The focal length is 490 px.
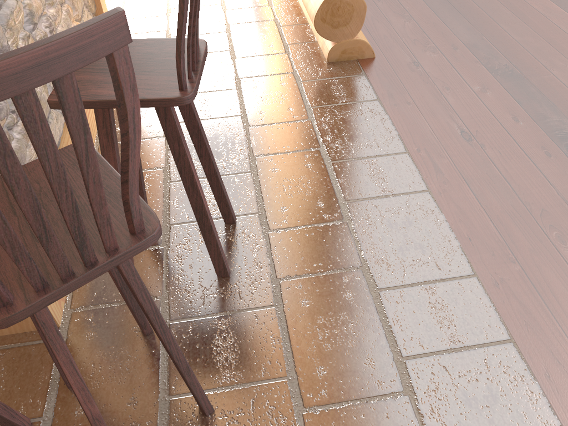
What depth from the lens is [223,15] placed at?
3.85m

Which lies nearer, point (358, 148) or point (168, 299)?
point (168, 299)

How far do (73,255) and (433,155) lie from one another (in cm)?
199

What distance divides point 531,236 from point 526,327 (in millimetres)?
486

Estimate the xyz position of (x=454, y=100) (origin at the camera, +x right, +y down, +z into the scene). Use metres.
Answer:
(1.00, -0.67, 2.90)

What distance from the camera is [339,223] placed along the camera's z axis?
7.27ft

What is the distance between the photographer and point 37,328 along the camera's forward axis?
54.6 inches

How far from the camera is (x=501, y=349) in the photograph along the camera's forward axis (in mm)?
1751

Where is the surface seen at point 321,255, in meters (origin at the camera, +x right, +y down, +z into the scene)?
(0.16, 0.18, 2.08)

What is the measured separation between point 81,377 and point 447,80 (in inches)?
106

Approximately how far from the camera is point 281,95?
3.00m

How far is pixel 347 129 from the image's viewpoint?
2.72 meters

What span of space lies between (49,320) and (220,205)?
1131 millimetres

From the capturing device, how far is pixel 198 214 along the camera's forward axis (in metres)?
1.80

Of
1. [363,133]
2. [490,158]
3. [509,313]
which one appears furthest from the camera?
[363,133]

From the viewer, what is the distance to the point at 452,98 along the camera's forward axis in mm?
2913

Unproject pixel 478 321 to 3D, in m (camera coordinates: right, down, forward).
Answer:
(0.73, 0.40, 1.83)

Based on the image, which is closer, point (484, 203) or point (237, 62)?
point (484, 203)

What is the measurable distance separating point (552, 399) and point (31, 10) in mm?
2535

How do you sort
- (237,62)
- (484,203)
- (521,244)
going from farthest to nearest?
(237,62), (484,203), (521,244)

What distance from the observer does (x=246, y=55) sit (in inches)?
133

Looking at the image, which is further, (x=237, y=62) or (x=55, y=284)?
(x=237, y=62)

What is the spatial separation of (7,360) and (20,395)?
16cm
